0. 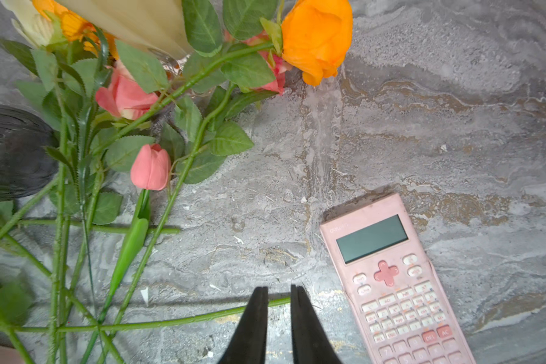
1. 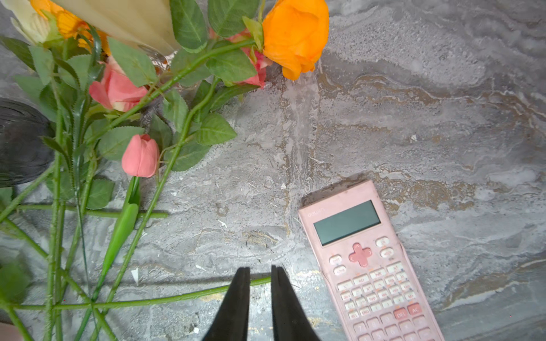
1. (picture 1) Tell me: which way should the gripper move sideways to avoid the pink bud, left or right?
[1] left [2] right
[2] right
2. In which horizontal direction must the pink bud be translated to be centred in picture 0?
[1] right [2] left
[1] right
